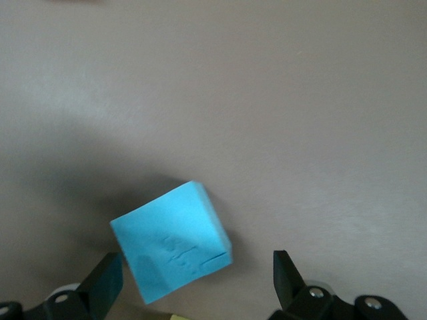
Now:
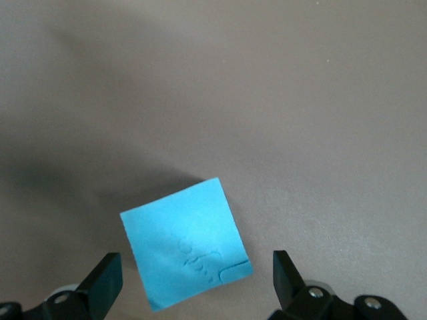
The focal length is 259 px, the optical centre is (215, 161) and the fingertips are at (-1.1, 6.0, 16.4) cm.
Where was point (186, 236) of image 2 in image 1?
[169, 235]
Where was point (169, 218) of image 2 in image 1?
[154, 220]
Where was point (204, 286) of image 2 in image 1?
[188, 278]
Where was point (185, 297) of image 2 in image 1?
[172, 289]
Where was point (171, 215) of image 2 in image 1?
[155, 218]
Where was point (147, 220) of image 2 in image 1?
[134, 224]
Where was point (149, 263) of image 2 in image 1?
[138, 262]
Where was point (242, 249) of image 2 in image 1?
[220, 242]
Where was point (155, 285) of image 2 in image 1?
[146, 281]
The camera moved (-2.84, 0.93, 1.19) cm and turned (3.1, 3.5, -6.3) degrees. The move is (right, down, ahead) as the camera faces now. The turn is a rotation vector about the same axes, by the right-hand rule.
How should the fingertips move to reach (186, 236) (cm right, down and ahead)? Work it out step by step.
In image 1: (169, 235)
Lens distortion: small
With the camera's turn undone = (169, 235) rotated by (-3.1, -3.5, 6.3) degrees = (143, 245)
Shift in x = 143 - 186 = -43 px
Pixels from centre = 143 - 215 = -72 px
Depth = (focal length × move right - pixels from centre × move ahead) / shift = (259 × (-2.84) - (-72) × 1.19) / (-43) = (-735.56 - (-85.68)) / (-43) = -649.88 / (-43) = 15.1 cm
Right of the camera = (x - centre x) × depth / focal length = (186 - 215) × 15.1 / 259 = -1.7 cm
Down from the camera = (y - centre y) × depth / focal length = (236 - 161) × 15.1 / 259 = 4.4 cm
From the fingertips = (right, down, depth) - fingertips = (-1.7, 4.4, 15.1) - (-1.1, 6.0, 16.4) = (-0.6, -1.6, -1.3) cm
If I closed now, would that point be between the fingertips? maybe
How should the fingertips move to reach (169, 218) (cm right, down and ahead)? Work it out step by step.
In image 1: (154, 220)
Lens distortion: small
With the camera's turn undone = (154, 220) rotated by (-3.1, -3.5, 6.3) degrees = (129, 228)
Shift in x = 129 - 169 = -40 px
Pixels from centre = 129 - 215 = -86 px
Depth = (focal length × move right - pixels from centre × move ahead) / shift = (259 × (-2.84) - (-86) × 1.19) / (-40) = (-735.56 - (-102.34)) / (-40) = -633.22 / (-40) = 15.8 cm
Right of the camera = (x - centre x) × depth / focal length = (169 - 215) × 15.8 / 259 = -2.8 cm
Down from the camera = (y - centre y) × depth / focal length = (218 - 161) × 15.8 / 259 = 3.5 cm
From the fingertips = (right, down, depth) - fingertips = (-2.8, 3.5, 15.8) - (-1.1, 6.0, 16.4) = (-1.7, -2.5, -0.6) cm
If I closed now, would that point be between the fingertips? no
